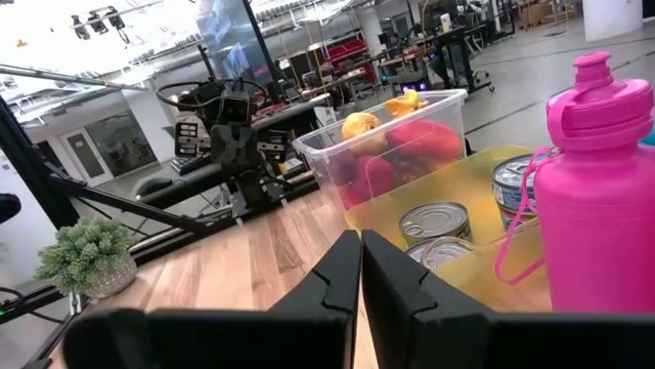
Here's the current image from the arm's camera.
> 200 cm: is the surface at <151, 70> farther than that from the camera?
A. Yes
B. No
A
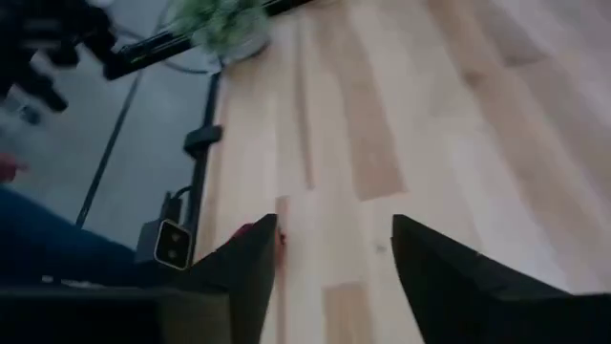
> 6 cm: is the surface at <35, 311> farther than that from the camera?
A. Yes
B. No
B
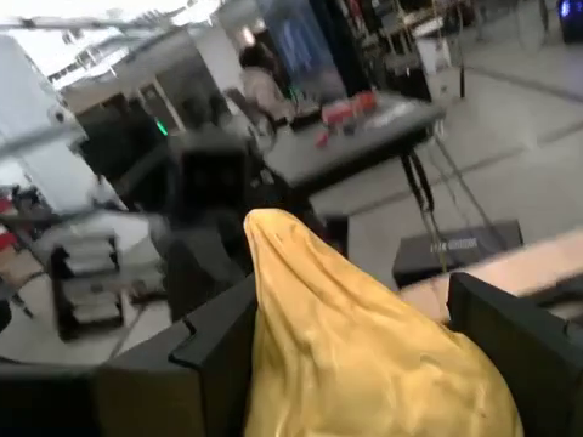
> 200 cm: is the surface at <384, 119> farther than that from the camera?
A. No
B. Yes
A
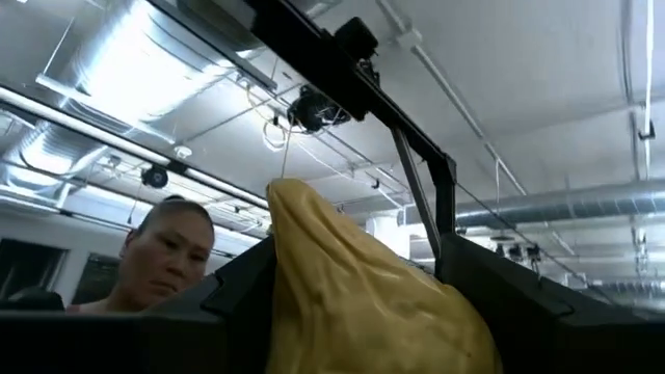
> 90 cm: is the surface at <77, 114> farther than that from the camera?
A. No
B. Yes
B
